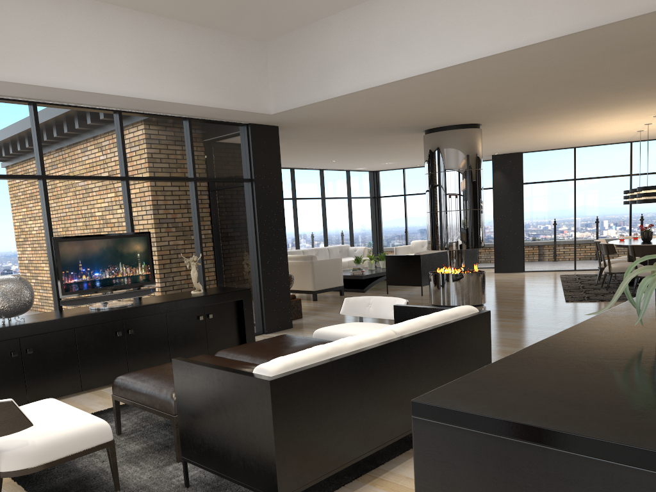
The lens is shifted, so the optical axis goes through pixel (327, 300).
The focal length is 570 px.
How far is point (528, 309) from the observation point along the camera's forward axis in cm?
818

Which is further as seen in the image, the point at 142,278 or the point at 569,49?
the point at 142,278

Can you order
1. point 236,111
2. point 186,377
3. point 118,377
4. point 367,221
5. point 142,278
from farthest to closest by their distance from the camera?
1. point 367,221
2. point 236,111
3. point 142,278
4. point 118,377
5. point 186,377

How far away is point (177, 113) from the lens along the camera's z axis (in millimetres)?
6337

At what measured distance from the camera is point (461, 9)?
16.1 feet

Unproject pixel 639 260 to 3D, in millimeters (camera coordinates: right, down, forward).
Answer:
(845, -108, 1532)

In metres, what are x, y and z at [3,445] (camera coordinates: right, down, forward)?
(-1.63, 0.73, 2.84)

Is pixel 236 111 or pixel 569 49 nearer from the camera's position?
pixel 569 49

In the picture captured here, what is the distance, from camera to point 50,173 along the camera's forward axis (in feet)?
18.3

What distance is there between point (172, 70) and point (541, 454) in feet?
19.0

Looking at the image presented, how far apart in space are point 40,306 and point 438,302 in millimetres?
5652

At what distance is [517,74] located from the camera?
5511mm

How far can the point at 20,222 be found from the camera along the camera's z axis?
5388 millimetres

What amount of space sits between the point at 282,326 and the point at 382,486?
190 inches

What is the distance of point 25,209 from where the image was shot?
5414 millimetres

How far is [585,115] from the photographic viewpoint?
8242 millimetres

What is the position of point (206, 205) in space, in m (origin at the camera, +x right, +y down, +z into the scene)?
(-1.48, -1.16, 6.89)

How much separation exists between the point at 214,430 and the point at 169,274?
4029mm

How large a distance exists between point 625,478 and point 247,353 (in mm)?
3688

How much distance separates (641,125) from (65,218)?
360 inches

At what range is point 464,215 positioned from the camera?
8.50 meters

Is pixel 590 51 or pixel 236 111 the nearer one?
pixel 590 51

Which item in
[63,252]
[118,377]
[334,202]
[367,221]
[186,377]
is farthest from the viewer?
[367,221]
